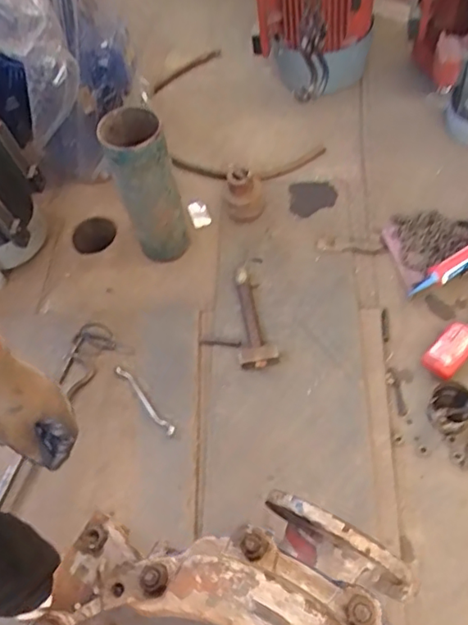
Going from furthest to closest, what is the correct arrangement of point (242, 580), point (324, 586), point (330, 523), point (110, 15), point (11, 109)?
point (11, 109), point (110, 15), point (330, 523), point (324, 586), point (242, 580)

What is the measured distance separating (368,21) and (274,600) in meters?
1.762

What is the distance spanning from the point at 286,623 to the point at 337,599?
8.2cm

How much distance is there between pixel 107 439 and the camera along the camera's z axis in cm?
135.6

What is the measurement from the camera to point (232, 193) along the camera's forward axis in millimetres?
1539

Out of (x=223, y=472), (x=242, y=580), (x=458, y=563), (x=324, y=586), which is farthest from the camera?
(x=223, y=472)

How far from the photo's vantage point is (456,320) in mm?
1382

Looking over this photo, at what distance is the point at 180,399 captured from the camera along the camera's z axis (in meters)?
1.368

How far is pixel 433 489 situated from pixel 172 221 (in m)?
0.916

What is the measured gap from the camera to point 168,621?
47.1 cm

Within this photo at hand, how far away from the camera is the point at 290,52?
66.26 inches

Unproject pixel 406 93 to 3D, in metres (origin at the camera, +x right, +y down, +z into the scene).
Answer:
(0.548, -0.694, 1.745)

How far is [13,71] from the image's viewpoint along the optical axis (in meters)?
1.516

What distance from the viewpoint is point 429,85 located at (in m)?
1.669

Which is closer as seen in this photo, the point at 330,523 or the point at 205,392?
the point at 330,523

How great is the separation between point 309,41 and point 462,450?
0.948 metres

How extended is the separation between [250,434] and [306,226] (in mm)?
637

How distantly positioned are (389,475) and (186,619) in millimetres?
861

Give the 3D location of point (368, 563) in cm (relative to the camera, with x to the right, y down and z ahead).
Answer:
(16.1, 29.9, 64.6)

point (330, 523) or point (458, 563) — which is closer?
point (330, 523)

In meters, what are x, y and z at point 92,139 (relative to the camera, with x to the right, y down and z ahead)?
(-0.408, -0.500, 1.623)

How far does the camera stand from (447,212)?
1.629 m

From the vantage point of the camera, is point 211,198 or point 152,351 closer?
point 152,351
